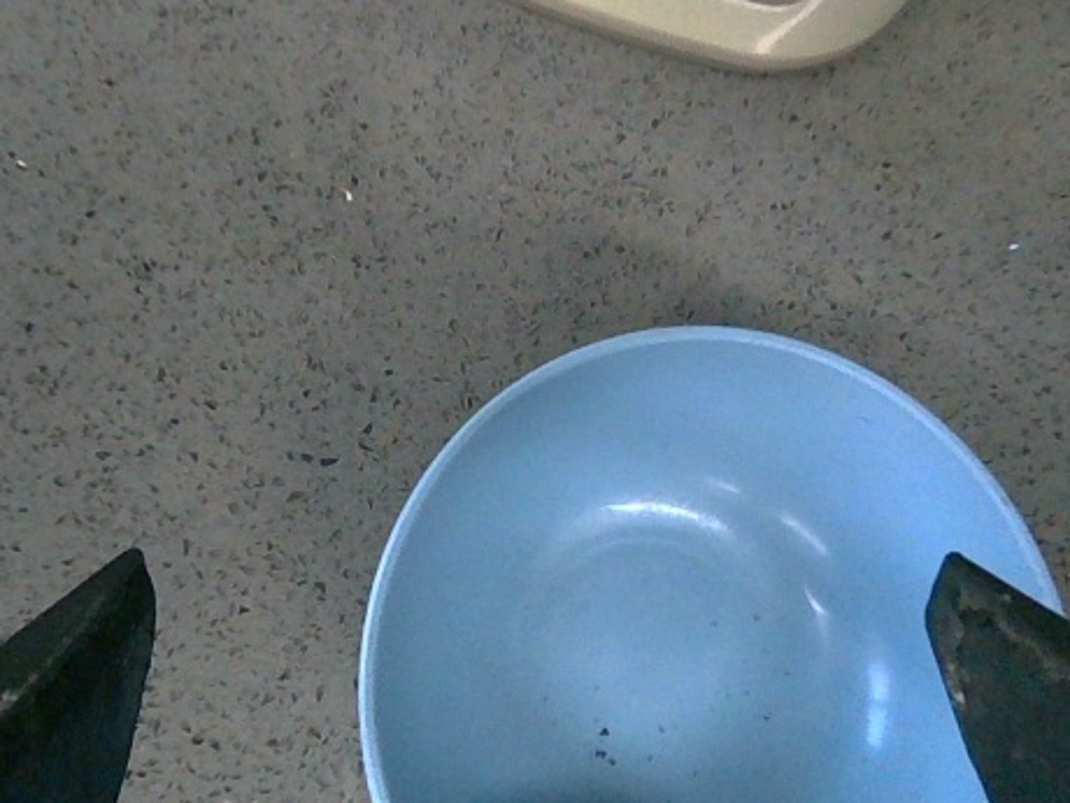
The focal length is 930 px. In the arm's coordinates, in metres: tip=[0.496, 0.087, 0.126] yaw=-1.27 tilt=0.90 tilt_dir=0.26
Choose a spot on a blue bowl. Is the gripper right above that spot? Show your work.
Blue bowl: pixel (657, 704)
Spot straight below the gripper: (449, 669)
Error right in the picture: about 0.051 m
Error up in the picture: about -0.005 m
Picture right, in the arm's axes = (cos(yaw), sin(yaw)) = (cos(-1.27), sin(-1.27)) = (0.296, -0.955)
Picture up, in the arm's axes = (-sin(yaw), cos(yaw)) = (0.955, 0.296)
Move = error right * picture right + error up * picture up = 0.051 * (0.296, -0.955) + (-0.005) * (0.955, 0.296) = (0.010, -0.050) m
New position = tip + move = (0.496, 0.087) + (0.010, -0.050) = (0.506, 0.037) m
Length of the move = sqrt(0.010^2 + (-0.050)^2) = 0.051 m
Lined up (within 0.02 m)? 0.051 >= 0.02, so no
